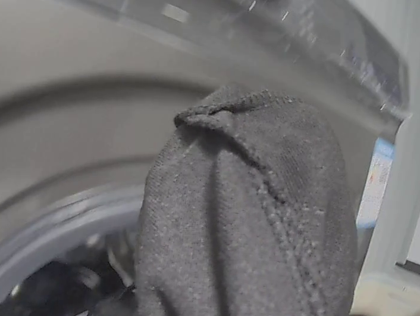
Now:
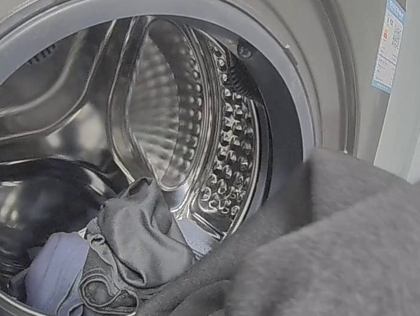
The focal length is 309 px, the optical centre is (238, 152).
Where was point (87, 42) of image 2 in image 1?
hidden
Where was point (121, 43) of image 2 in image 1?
hidden
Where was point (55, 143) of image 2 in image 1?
hidden
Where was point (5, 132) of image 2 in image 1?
hidden
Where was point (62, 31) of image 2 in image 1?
[69, 243]
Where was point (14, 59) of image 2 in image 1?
[30, 266]
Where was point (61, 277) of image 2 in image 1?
out of view
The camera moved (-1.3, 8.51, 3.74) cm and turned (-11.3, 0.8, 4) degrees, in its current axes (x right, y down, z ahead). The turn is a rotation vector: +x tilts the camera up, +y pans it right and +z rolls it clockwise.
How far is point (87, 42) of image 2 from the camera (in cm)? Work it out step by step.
Same point in image 1: hidden, so can't triangulate
Depth ~ 38.4 cm
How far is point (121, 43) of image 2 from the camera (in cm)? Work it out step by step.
Same point in image 1: hidden, so can't triangulate
Depth ~ 41.7 cm
